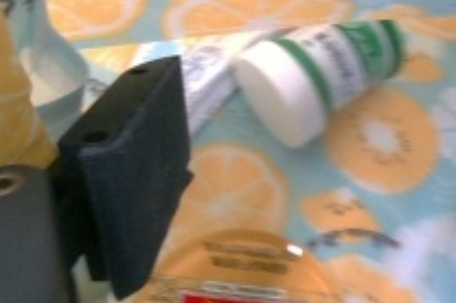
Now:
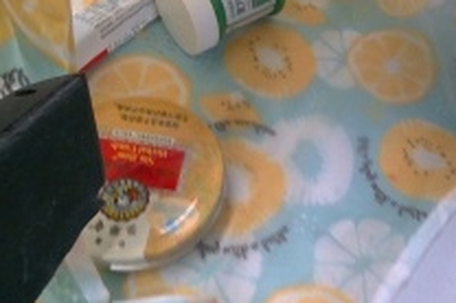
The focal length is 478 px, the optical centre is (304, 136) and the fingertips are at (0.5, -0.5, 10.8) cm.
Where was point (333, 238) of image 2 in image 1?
out of view
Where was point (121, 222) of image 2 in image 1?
out of view
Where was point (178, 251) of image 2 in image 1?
out of view
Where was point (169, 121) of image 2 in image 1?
[274, 264]
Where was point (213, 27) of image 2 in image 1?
[316, 113]
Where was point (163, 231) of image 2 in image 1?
out of view
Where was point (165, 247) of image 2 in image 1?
out of view
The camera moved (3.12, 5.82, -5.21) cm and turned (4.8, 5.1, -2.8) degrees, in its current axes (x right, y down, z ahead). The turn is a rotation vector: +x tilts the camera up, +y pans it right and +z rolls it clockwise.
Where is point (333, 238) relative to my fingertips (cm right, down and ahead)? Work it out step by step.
In image 1: out of view, so can't triangulate
Estimated depth: about 20.5 cm
Right of the camera = (x - centre x) * depth / focal length = (333 - 304) * 20.5 / 478 = 1.2 cm
Down from the camera = (y - centre y) * depth / focal length = (238 - 136) * 20.5 / 478 = 4.4 cm
From the fingertips = (right, down, depth) - fingertips = (1.2, 4.4, 20.5) - (0.5, -0.5, 10.8) = (0.7, 4.9, 9.7) cm
Between the fingers? no
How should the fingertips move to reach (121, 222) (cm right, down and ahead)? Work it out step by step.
In image 1: out of view, so can't triangulate
Estimated depth: about 17.4 cm
Right of the camera = (x - centre x) * depth / focal length = (121 - 304) * 17.4 / 478 = -6.7 cm
Down from the camera = (y - centre y) * depth / focal length = (222 - 136) * 17.4 / 478 = 3.1 cm
From the fingertips = (right, down, depth) - fingertips = (-6.7, 3.1, 17.4) - (0.5, -0.5, 10.8) = (-7.2, 3.6, 6.6) cm
Between the fingers? no
